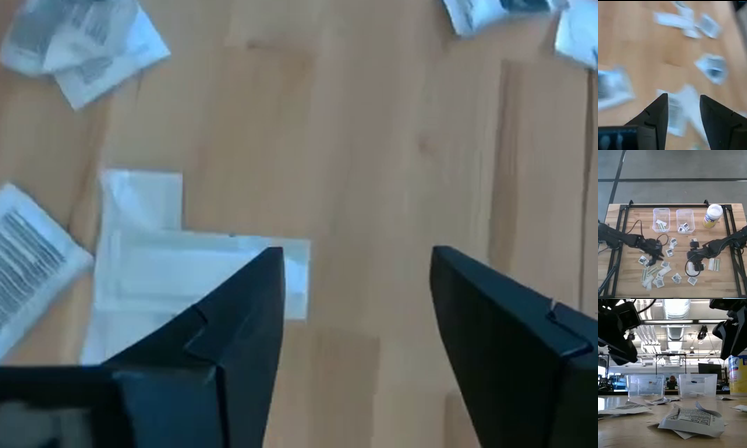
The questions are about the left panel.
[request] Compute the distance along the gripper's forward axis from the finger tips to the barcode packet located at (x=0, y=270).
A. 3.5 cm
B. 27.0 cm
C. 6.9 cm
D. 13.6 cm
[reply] C
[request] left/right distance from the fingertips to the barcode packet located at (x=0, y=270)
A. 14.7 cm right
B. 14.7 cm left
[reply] B
